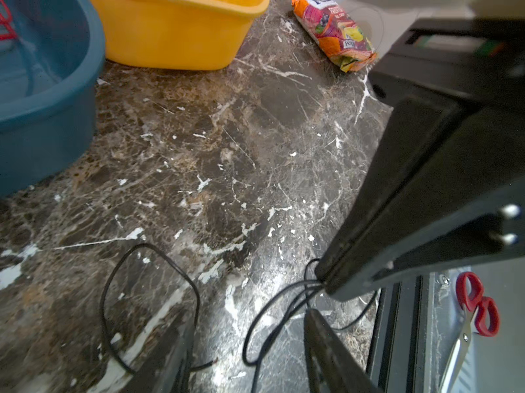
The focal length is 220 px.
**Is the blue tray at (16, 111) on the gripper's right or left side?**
Left

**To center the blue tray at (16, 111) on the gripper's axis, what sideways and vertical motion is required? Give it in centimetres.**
Left by 7.6cm / up by 7.9cm

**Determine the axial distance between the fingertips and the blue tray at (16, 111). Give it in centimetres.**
1.7cm

